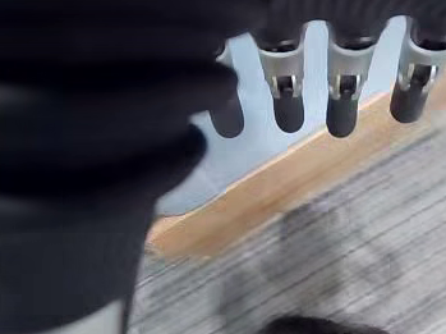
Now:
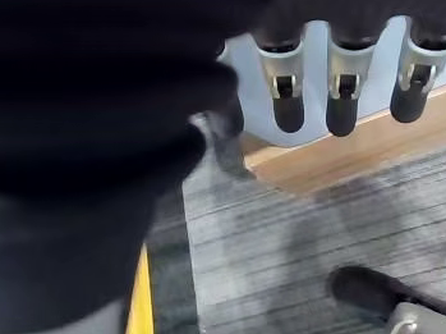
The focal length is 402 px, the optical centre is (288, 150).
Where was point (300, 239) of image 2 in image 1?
[225, 301]
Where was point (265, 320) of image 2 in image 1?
out of view
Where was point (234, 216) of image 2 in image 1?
[147, 295]
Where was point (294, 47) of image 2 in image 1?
on the gripper
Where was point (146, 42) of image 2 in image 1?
on the gripper
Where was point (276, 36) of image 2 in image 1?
on the gripper
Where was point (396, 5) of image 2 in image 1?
on the gripper
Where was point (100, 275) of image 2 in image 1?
on the gripper
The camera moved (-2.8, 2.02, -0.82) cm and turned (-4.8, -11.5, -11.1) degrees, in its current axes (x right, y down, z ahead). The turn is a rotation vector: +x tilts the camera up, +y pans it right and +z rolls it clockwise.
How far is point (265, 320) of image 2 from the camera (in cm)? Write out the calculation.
In image 1: out of view, so can't triangulate
Estimated depth ≈ 59.6 cm
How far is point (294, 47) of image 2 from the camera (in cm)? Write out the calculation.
In image 1: it moves with the camera, so can't triangulate
Estimated depth ≈ 19.6 cm
